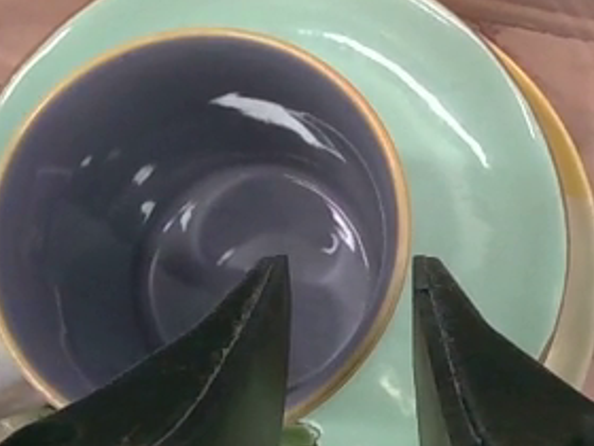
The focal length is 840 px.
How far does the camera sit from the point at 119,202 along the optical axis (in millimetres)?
191

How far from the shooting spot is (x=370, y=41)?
0.283 metres

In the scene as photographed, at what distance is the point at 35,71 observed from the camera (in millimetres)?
287

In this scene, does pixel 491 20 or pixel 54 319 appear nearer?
pixel 54 319

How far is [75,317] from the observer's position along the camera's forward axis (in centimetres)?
17.8

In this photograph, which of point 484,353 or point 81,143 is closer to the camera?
point 484,353

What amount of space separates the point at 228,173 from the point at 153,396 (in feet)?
0.373

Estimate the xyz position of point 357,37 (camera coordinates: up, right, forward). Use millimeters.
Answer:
(64, 21, 283)

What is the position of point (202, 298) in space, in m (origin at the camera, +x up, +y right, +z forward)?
(-0.017, -0.021, 0.198)

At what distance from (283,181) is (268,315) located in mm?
81

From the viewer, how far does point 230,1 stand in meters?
0.289

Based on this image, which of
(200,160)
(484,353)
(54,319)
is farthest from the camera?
(200,160)

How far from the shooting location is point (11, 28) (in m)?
0.375

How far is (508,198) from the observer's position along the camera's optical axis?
0.268 m

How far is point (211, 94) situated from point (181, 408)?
11.1 centimetres

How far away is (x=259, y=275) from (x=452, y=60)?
16.7cm

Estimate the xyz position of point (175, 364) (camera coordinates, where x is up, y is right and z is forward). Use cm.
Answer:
(-1.6, -1.4, 9.8)

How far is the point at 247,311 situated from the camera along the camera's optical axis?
116mm

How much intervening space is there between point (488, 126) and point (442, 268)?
0.147 meters

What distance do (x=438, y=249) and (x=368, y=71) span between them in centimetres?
6.5

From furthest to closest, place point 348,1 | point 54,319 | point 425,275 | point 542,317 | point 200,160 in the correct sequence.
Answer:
point 348,1, point 542,317, point 200,160, point 54,319, point 425,275

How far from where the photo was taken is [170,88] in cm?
18.3
